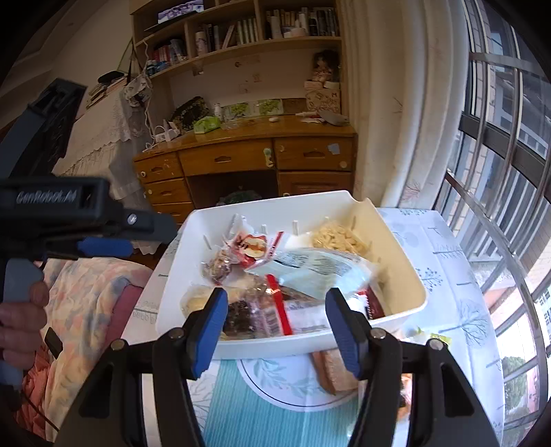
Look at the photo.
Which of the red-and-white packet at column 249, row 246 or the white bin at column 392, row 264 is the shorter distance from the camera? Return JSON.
{"value": "white bin"}
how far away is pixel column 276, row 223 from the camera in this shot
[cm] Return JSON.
{"value_cm": 39.4}
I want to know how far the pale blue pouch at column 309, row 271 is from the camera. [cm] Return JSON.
{"value_cm": 25.9}
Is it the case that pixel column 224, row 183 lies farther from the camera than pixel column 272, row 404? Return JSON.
{"value": true}
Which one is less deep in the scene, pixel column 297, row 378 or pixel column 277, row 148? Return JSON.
{"value": "pixel column 297, row 378"}
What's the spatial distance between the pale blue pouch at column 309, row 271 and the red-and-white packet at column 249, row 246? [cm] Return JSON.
{"value_cm": 11.9}
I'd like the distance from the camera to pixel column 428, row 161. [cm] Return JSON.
{"value_cm": 33.1}
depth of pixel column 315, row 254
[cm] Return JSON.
{"value_cm": 28.4}
